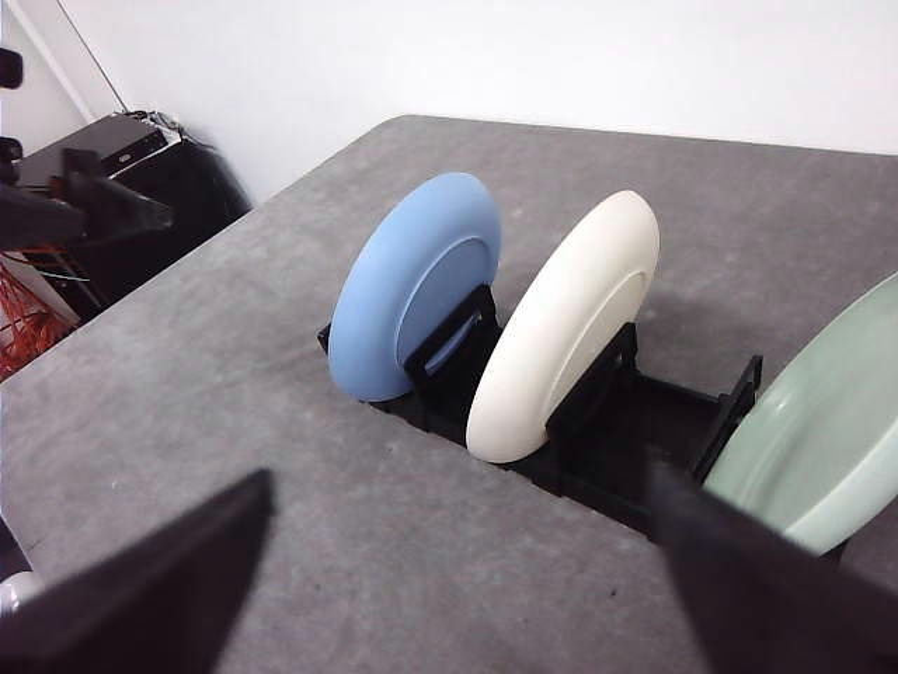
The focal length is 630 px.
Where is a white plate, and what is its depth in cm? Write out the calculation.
Position in the image: (591, 287)
Endpoints: (472, 452), (649, 207)
Size in the image = sqrt((649 - 472)^2 + (452 - 207)^2) = 302 px
Real size ≈ 18.3 cm
Distance = focal length * real size / size in the image = 630 * 18.3 / 302 = 38.2 cm
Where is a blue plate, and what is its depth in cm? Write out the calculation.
Position in the image: (431, 252)
Endpoints: (336, 384), (484, 188)
Size in the image = sqrt((484 - 336)^2 + (384 - 188)^2) = 246 px
Real size ≈ 18.4 cm
Distance = focal length * real size / size in the image = 630 * 18.4 / 246 = 47.1 cm
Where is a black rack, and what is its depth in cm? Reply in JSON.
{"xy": [622, 420], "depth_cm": 47.2}
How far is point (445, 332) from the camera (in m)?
0.509
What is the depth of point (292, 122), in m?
1.346
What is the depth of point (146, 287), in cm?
87.1
